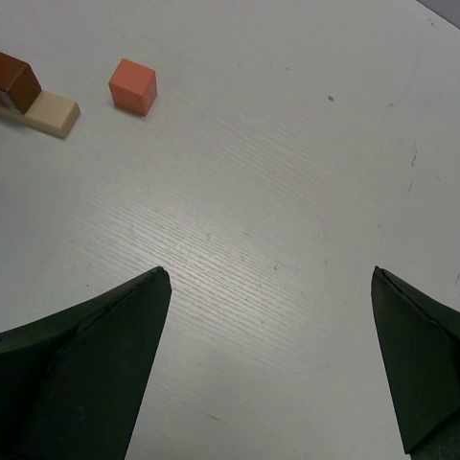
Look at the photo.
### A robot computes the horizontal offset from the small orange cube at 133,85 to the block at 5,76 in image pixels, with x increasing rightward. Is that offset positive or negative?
negative

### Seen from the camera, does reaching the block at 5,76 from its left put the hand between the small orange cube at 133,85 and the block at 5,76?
no

